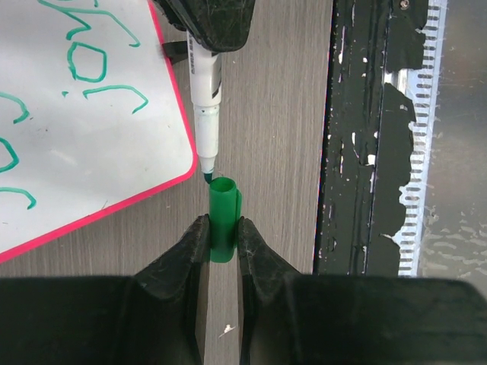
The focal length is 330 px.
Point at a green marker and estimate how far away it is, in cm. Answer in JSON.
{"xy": [225, 197], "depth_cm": 12.8}
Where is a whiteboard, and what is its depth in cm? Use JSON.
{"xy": [46, 127], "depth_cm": 23.6}
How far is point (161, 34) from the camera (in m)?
0.329
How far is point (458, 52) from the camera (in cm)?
37.8
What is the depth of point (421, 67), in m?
0.376
